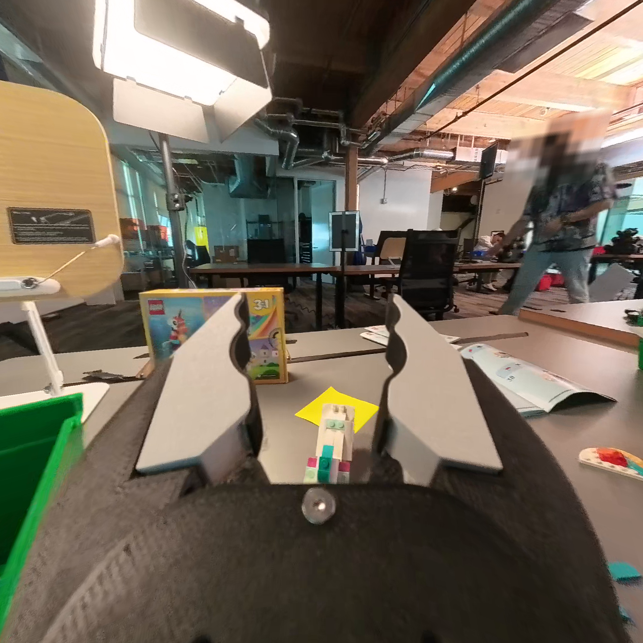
**is pixel x=200, y=296 closer than 50 centimetres to the camera**
yes

**What's the camera depth reading for the person at x=556, y=243 in cm?**
223.9

**How much distance separates the camera from the yellow paper square at x=362, y=405 in cm?**
35.1

